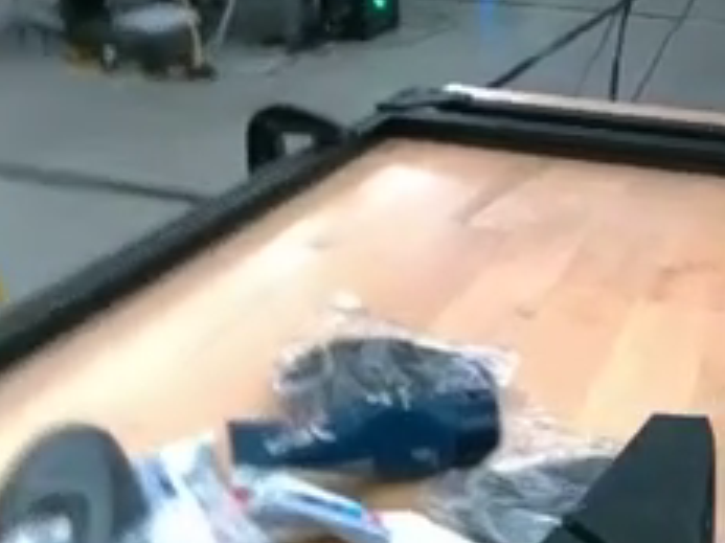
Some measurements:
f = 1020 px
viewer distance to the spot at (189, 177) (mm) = 3372
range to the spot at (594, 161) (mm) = 744
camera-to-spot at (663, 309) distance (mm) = 520
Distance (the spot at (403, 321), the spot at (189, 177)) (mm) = 2914
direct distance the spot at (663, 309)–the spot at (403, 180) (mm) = 253
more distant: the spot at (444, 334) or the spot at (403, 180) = spot at (403, 180)
